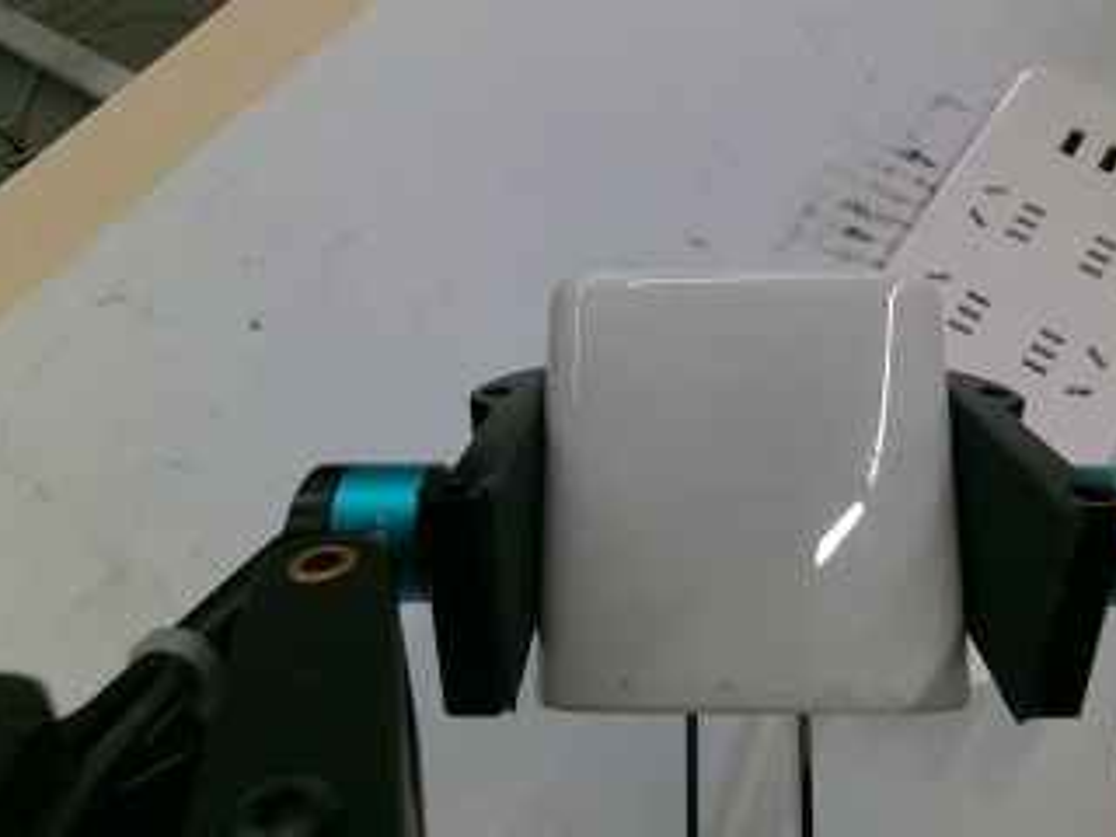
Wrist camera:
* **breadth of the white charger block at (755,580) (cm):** 4.9
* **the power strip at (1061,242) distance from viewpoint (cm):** 24.8
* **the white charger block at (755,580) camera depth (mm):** 89
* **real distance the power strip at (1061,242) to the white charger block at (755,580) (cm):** 21.4
